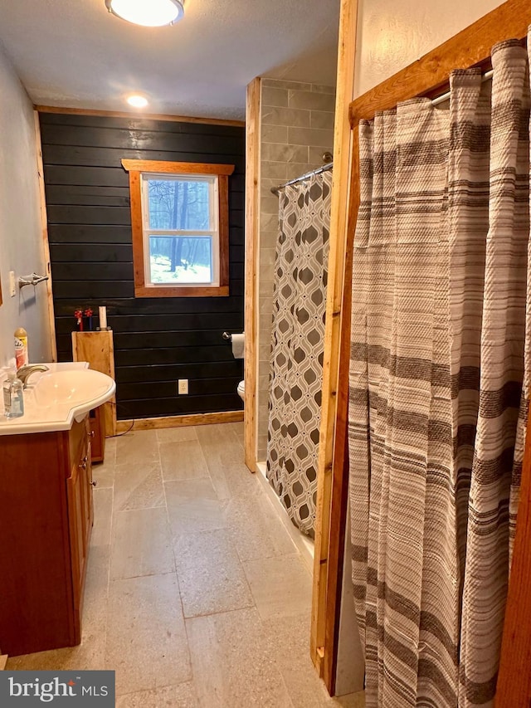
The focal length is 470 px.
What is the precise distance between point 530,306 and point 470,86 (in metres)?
0.45

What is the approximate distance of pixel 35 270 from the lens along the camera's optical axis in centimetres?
303

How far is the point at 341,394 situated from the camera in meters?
1.42

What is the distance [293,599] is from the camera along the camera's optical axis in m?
2.05

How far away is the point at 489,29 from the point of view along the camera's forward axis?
2.75 ft

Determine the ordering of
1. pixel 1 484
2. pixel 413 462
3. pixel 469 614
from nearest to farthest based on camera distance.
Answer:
1. pixel 469 614
2. pixel 413 462
3. pixel 1 484

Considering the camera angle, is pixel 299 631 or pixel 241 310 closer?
pixel 299 631

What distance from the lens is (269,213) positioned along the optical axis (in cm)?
289

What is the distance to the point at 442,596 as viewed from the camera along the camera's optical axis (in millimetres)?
1045

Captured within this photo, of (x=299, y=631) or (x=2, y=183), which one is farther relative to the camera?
(x=2, y=183)

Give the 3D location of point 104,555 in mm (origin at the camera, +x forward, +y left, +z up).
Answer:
(2316, 789, -986)

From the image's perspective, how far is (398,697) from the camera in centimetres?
119

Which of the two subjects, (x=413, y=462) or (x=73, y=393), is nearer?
(x=413, y=462)

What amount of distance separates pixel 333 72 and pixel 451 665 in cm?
279

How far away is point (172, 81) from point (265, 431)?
223 cm

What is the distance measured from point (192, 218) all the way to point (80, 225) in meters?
0.84

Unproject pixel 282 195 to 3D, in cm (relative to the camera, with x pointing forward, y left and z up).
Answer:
(261, -9, 87)

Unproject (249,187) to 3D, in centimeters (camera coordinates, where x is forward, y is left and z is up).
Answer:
(293, 10, 103)

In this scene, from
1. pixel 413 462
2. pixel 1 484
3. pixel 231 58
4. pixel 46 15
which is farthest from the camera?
pixel 231 58

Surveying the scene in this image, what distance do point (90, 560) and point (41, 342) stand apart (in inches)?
60.4

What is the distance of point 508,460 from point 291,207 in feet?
6.13

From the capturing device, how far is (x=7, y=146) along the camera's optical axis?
2.38 m

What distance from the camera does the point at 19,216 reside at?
2617mm
